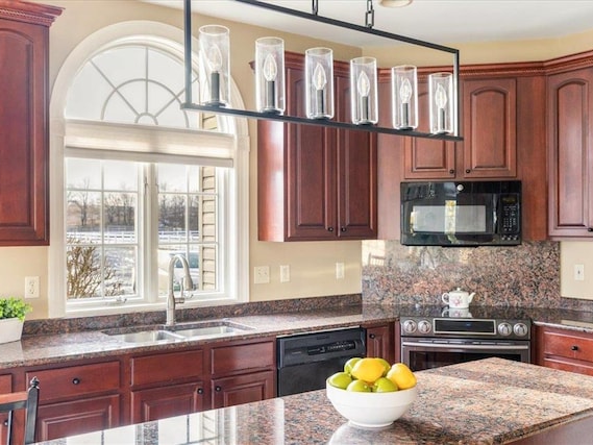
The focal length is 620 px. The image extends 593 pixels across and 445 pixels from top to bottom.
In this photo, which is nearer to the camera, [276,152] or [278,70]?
[278,70]

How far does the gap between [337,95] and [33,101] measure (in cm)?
188

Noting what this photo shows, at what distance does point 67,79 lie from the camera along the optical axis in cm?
332

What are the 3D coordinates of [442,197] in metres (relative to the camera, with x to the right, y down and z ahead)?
(0.95, -0.16, 4.05)

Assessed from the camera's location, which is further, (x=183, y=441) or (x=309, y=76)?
(x=309, y=76)

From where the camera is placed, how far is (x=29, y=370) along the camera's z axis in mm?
2593

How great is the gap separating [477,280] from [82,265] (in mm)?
2623

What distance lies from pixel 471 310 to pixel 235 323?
1.61 m

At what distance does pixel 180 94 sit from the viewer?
3.84 m

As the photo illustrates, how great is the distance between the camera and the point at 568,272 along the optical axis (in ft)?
13.7

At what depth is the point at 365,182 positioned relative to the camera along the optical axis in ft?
13.6

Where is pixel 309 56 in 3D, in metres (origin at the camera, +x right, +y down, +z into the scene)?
(0.04, -0.51, 1.91)

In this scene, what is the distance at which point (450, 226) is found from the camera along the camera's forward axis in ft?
13.2

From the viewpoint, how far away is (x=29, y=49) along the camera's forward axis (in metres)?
2.88

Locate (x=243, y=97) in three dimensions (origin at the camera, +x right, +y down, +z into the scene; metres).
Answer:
(-0.34, -0.80, 3.96)

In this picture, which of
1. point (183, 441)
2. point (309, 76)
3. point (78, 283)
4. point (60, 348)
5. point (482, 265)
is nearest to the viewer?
point (183, 441)

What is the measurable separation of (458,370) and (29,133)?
2152 mm

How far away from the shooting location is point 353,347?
3.63m

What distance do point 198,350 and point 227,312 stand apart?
78 centimetres

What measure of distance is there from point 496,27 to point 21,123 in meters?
2.90

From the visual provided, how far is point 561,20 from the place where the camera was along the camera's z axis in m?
3.83

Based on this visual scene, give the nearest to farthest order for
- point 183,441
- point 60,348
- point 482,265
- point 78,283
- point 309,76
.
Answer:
point 183,441, point 309,76, point 60,348, point 78,283, point 482,265
